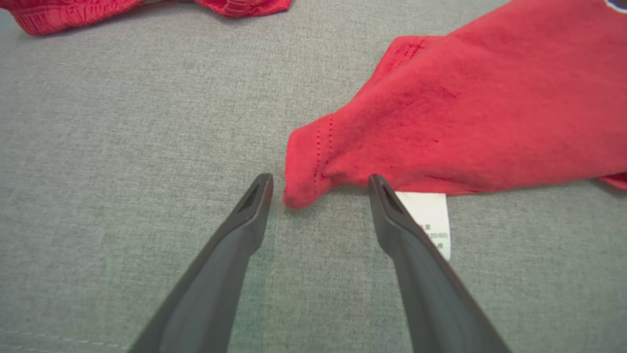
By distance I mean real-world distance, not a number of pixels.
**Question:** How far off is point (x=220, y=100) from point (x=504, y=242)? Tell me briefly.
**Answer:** My estimate is 16.7 centimeters.

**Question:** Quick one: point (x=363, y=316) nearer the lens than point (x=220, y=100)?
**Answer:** Yes.

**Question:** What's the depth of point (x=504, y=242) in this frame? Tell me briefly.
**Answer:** About 11.5 centimeters.

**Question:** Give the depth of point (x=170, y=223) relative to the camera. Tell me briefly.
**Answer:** Depth: 10.7 centimeters.

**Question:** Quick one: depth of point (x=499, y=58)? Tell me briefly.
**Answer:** The camera is 12.0 centimeters from point (x=499, y=58).

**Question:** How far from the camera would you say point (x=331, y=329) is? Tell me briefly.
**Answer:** 9.8 centimeters.

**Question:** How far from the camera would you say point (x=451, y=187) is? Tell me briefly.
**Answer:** 11.7 centimeters, roughly.

